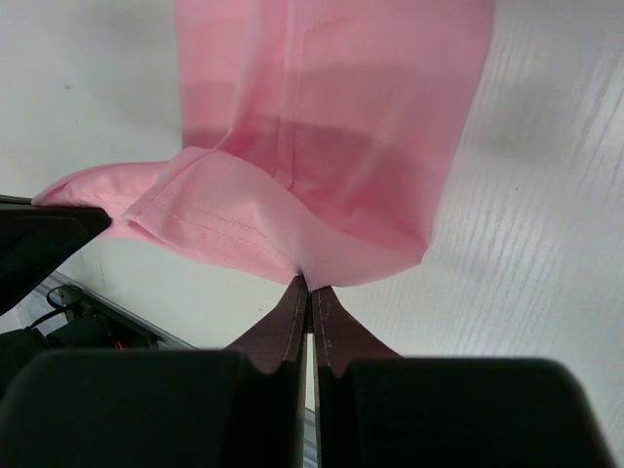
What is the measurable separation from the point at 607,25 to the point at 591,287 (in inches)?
5.52

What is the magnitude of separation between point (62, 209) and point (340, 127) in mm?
175

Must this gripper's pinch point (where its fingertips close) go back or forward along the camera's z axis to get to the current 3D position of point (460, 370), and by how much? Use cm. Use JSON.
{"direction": "back", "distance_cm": 11.8}

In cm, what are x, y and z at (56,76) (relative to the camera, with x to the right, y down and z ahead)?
(-25.8, -15.9, 37.7)

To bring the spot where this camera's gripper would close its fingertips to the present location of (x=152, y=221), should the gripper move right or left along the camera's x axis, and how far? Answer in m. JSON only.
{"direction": "left", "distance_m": 0.080}

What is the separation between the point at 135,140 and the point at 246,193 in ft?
0.823

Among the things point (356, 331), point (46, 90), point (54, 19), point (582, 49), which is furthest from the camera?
point (46, 90)

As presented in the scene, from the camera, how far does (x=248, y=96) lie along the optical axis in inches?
10.79

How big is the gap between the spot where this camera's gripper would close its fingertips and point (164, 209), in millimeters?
88

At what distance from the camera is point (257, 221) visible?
0.160m

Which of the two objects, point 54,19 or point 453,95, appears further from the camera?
point 54,19

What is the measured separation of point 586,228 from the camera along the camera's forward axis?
216 millimetres

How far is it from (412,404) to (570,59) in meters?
0.228

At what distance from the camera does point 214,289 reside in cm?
37.9

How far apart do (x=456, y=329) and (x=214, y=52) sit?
268mm

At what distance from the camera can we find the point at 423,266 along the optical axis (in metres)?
0.269

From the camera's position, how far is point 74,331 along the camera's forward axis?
1.523 ft

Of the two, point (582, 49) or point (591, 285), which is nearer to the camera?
point (582, 49)

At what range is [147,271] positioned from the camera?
425 millimetres

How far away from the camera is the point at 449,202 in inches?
9.66

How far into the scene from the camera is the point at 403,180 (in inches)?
9.67

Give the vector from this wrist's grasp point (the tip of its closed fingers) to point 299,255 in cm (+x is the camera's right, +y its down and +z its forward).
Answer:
(-0.4, -1.0, -0.4)

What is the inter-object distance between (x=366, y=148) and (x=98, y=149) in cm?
29.0

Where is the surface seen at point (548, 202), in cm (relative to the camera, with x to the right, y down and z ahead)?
(13.6, -2.0, 22.0)

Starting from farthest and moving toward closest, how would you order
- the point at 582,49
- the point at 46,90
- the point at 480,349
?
the point at 46,90
the point at 480,349
the point at 582,49

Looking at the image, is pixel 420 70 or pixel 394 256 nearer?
pixel 420 70

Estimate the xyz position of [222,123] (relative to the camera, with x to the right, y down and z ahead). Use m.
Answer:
(-0.072, -0.088, 0.297)
